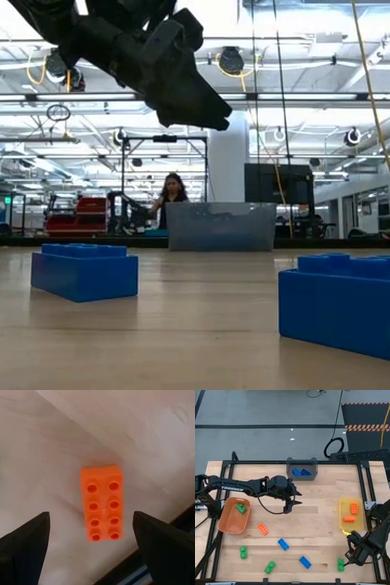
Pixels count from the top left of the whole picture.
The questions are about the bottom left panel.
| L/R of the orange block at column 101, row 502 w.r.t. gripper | right |
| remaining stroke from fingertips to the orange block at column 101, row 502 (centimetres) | 3 |
